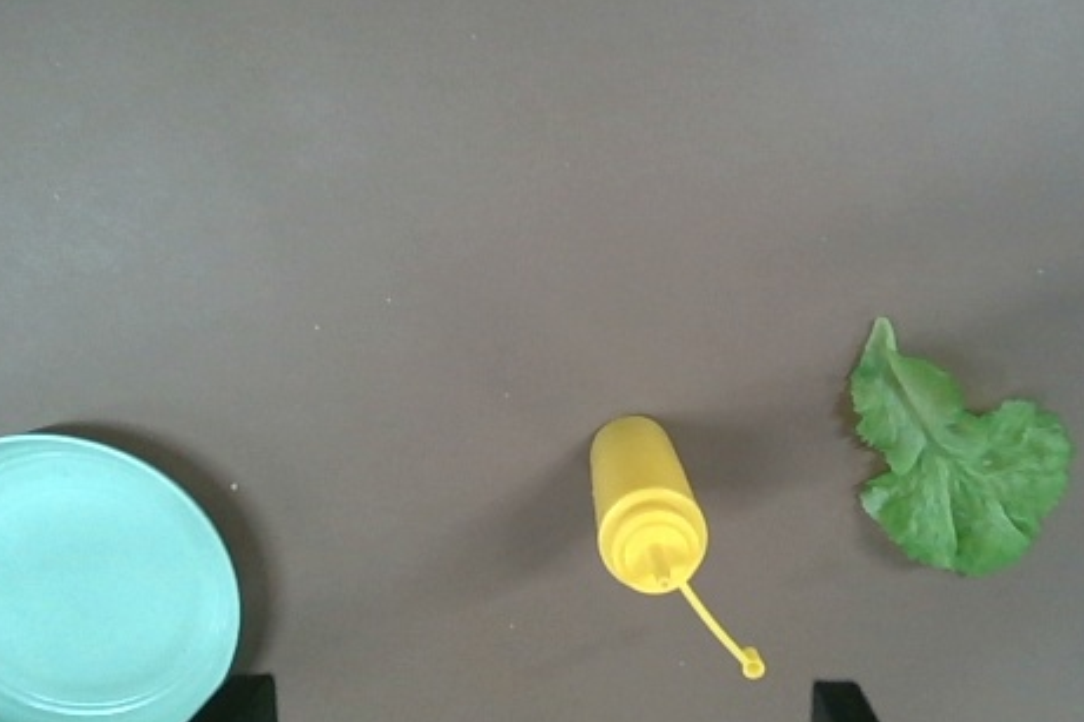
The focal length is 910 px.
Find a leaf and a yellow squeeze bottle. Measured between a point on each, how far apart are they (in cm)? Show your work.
Leaf: at (969, 485), depth: about 54.0 cm
Yellow squeeze bottle: at (650, 525), depth: about 38.5 cm
Offset in the image plane: about 19.7 cm
Depth offset = 54.0 - 38.5 = 15.5 cm
Total distance = sqrt(offset in the image plane^2 + depth offset^2) = sqrt(19.7^2 + 15.5^2) = 25.1 cm
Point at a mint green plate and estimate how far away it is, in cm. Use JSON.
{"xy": [55, 603], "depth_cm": 52.5}
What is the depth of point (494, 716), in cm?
56.3
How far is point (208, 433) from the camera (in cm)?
51.6
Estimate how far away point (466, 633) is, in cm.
55.1
